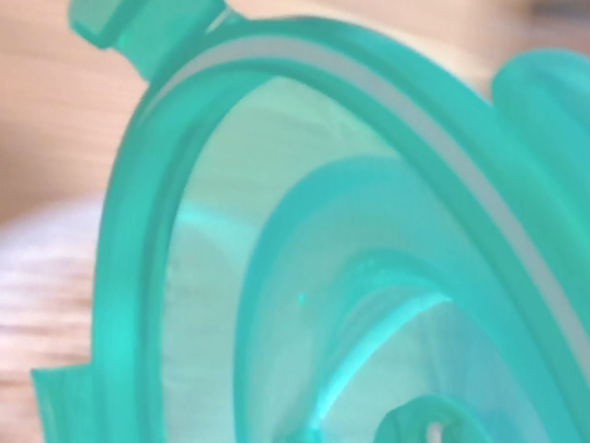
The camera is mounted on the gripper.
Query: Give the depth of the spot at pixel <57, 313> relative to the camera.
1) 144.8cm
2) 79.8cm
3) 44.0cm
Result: 3
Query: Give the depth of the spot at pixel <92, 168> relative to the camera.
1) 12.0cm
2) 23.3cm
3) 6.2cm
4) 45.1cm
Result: 4
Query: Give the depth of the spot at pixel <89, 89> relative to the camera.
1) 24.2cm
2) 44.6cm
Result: 2
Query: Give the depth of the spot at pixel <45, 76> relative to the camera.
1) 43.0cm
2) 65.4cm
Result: 1
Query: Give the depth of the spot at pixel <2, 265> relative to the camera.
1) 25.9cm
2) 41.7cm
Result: 2
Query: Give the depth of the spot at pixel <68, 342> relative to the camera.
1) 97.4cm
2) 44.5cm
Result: 2
